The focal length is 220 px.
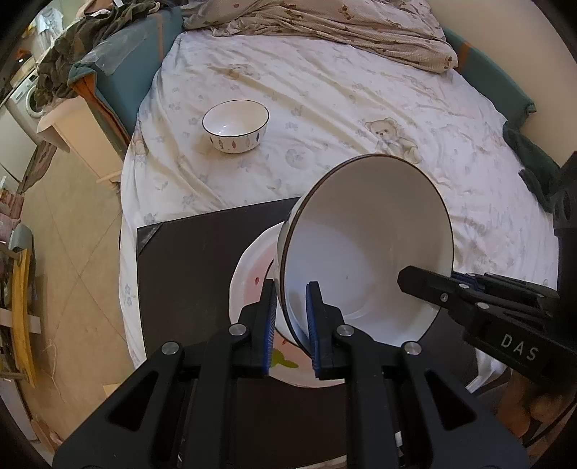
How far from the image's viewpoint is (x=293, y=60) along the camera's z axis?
52.0 cm

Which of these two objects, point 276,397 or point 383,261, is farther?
point 276,397

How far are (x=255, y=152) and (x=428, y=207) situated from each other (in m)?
0.31

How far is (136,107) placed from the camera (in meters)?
0.36

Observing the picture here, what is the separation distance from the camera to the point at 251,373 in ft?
0.21

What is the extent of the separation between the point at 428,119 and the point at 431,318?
21.52 inches

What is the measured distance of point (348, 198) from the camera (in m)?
0.13

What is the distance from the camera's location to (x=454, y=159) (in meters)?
0.39

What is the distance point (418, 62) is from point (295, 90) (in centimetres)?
65.5

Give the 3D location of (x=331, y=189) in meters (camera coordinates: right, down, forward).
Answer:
(0.024, -0.024, 0.123)

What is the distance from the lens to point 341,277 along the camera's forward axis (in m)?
0.14

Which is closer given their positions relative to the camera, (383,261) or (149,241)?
(383,261)

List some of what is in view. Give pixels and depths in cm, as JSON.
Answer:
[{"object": "bed", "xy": [343, 108], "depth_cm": 43.5}, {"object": "dark brown square mat", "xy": [194, 274], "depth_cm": 27.4}]

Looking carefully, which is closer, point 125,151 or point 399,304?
point 399,304

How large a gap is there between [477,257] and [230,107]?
53.2 cm

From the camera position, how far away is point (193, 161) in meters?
0.34

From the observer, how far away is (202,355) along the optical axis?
2.53 inches

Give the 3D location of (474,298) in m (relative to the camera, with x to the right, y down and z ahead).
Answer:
(0.089, 0.032, 0.076)
